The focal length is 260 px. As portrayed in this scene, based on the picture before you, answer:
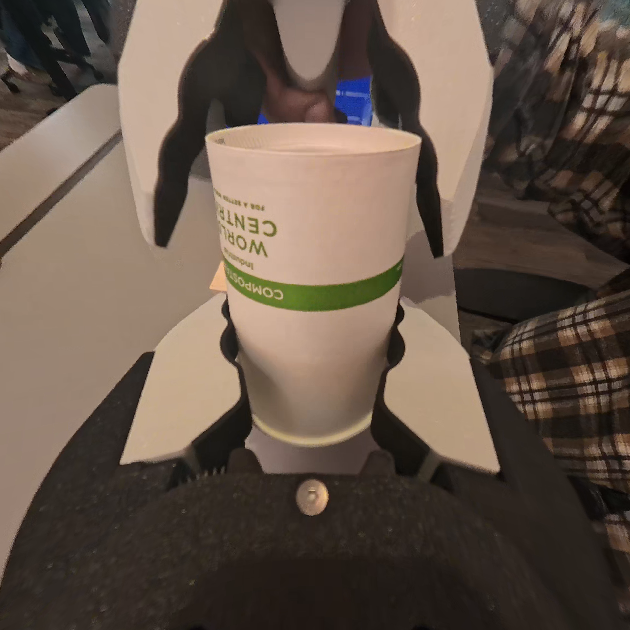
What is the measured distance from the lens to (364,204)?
66mm

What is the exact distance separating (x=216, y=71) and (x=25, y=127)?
2.957 metres

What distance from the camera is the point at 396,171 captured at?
67mm

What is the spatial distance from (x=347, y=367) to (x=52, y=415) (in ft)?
1.015

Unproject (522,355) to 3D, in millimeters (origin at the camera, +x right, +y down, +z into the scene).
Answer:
(250, 48, 319)

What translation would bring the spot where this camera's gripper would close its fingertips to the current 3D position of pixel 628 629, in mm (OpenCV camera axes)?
(224, 234, 45)

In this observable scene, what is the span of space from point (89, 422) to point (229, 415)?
0.111 feet

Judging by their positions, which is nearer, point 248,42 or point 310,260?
point 310,260

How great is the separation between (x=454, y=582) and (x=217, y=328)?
0.088 m

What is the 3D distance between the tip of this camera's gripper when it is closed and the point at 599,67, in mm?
281

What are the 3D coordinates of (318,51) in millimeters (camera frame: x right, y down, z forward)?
(2, -107, 108)

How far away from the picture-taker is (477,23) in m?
0.077

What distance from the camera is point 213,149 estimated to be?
0.067m

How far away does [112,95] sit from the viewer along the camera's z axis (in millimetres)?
565

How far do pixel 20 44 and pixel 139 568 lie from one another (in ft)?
10.582

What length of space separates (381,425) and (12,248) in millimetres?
516

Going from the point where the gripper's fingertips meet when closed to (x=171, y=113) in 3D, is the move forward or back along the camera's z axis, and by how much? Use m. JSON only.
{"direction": "back", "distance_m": 0.059}

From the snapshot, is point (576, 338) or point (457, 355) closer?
point (457, 355)

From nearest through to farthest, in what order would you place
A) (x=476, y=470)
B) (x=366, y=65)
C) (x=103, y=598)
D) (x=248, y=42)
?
(x=103, y=598) < (x=476, y=470) < (x=248, y=42) < (x=366, y=65)

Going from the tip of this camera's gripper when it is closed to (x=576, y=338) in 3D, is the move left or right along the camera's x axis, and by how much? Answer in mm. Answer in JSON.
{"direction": "right", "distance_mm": 275}

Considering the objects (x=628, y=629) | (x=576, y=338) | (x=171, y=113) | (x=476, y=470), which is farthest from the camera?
(x=576, y=338)

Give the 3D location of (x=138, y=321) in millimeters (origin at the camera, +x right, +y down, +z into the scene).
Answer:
(-200, 8, 299)

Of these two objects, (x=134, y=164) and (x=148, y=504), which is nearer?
(x=148, y=504)

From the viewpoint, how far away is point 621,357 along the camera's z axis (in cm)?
24.9

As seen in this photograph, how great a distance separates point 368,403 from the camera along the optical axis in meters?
0.115

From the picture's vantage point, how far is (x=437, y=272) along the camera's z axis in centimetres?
34.1

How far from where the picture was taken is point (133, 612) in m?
0.037
